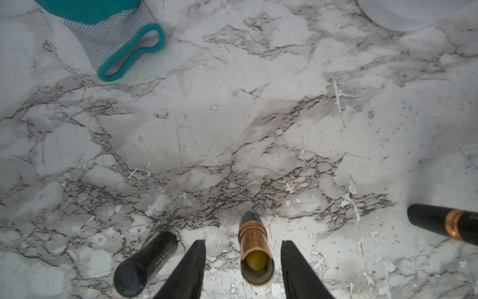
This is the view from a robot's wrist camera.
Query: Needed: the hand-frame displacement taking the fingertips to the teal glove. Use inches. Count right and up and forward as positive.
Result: [-4.6, 4.5, 4.9]
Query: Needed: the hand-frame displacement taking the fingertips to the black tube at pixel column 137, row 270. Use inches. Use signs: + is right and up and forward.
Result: [-2.5, -0.6, -0.1]
